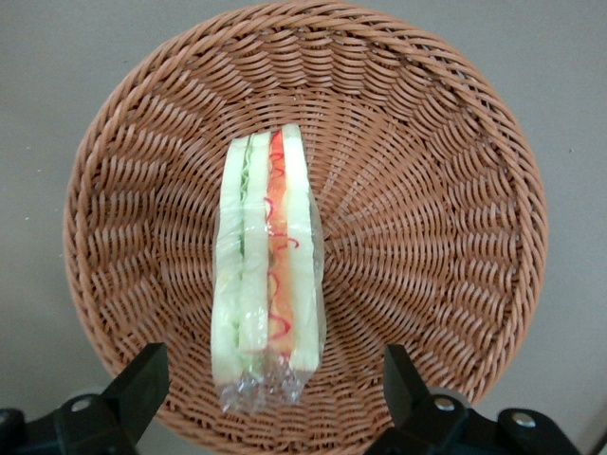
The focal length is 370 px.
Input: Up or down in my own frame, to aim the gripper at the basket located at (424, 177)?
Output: Up.
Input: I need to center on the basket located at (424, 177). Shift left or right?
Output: Right.
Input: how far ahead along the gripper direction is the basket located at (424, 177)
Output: 4.0 inches.
